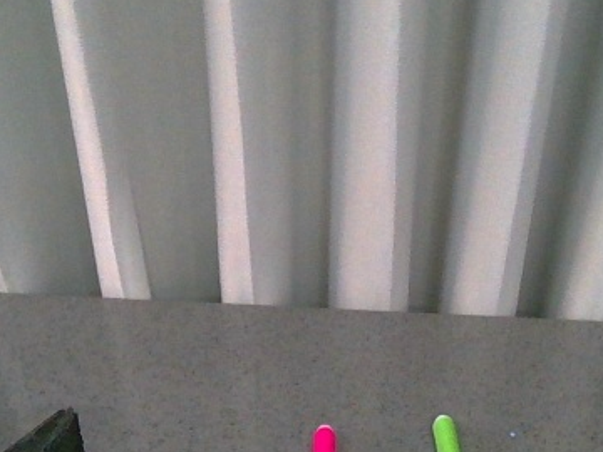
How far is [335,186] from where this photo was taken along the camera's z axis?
2.035ft

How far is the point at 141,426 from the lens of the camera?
0.49 metres

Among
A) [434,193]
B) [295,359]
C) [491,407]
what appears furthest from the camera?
[434,193]

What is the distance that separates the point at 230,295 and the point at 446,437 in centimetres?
28.3

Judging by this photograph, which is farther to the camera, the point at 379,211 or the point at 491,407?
the point at 379,211

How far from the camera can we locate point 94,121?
1.893 ft

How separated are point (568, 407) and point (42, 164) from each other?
0.53m

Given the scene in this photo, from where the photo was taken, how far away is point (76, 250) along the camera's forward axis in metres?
0.71

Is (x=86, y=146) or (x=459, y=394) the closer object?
(x=459, y=394)

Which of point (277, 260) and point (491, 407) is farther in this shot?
point (277, 260)

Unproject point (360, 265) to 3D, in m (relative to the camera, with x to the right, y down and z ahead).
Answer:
(0.057, 0.039, 0.641)

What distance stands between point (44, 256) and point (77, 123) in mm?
186

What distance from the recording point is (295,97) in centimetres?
60.2

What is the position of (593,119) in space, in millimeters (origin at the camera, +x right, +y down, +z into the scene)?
(252, -91, 586)

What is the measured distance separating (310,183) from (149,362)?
0.22m

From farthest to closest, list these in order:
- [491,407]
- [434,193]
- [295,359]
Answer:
[434,193] → [295,359] → [491,407]

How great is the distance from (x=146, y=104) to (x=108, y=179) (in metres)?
0.08

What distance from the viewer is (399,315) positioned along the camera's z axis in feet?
2.15

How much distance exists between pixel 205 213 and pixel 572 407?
1.230 ft

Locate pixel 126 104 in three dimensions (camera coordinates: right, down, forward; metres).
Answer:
(-0.154, -0.106, 0.594)

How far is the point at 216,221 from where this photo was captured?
0.64m

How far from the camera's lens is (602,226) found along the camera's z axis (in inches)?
23.48

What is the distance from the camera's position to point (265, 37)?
1.844 ft
